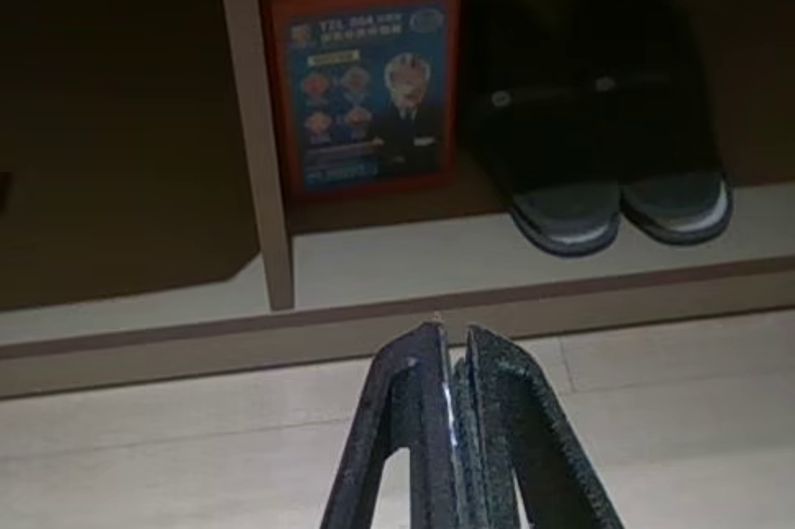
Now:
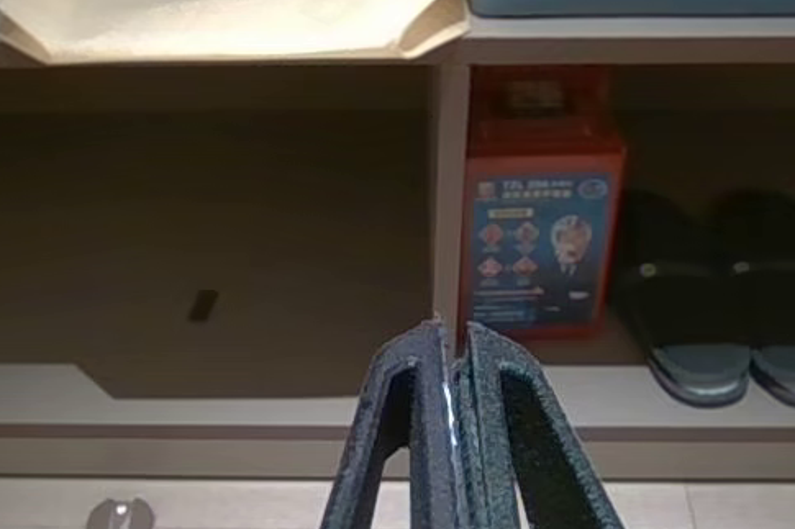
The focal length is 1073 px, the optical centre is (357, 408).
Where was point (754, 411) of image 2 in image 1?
[628, 256]
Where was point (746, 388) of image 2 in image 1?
[618, 230]
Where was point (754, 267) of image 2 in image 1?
[618, 83]
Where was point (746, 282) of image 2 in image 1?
[610, 102]
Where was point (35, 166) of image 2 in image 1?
out of view
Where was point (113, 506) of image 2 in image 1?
out of view
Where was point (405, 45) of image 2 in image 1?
out of view
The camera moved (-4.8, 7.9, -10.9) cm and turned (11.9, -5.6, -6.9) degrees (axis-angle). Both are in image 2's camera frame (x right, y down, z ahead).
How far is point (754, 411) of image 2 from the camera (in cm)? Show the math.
Same point in image 1: (628, 256)
Lens distortion: small
Corrected for the turn = (628, 256) rotated by (-11.9, 5.6, 6.9) degrees = (745, 519)
Parallax in y = 519 - 411 = 108 px
Pixels from centre = 519 - 408 = 111 px
Depth = (focal length × move down - pixels from centre × move ahead) / parallax = (1073 × 7.9 - 111 × (-10.9)) / 108 = (8476.7 - (-1209.9)) / 108 = 9686.6 / 108 = 89.7 cm
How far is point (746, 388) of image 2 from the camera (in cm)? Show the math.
Same point in image 1: (618, 230)
Lens distortion: small
Corrected for the turn = (618, 230) rotated by (-11.9, 5.6, 6.9) degrees = (736, 492)
Parallax in y = 492 - 388 = 104 px
Pixels from centre = 492 - 408 = 84 px
Depth = (focal length × move down - pixels from centre × move ahead) / parallax = (1073 × 7.9 - 84 × (-10.9)) / 104 = (8476.7 - (-915.6)) / 104 = 9392.3 / 104 = 90.3 cm
